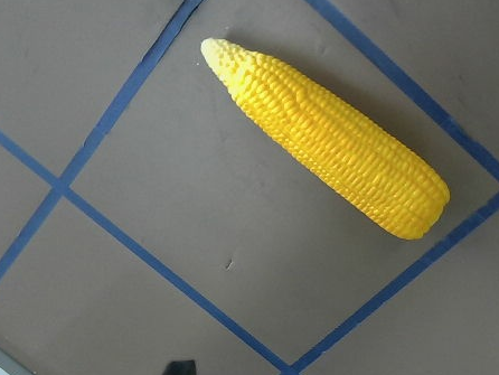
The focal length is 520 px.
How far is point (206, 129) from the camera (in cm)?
36.9
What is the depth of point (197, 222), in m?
0.398
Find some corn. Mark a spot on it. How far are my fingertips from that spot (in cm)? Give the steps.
Where the fingertips would meet: at (350, 370), depth ≈ 16.0 cm
Corn: at (328, 137), depth ≈ 31.1 cm
Ahead = object depth − fingertip depth = 31.1 − 16.0 = 15.1 cm
Right of the fingertips ≈ -0.2 cm
Down from the fingertips ≈ -8.5 cm
Total distance = √(ahead² + right² + down²) = √(15.1² + (-0.2)² + (-8.5)²) = 17.3 cm
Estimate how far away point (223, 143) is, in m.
0.371
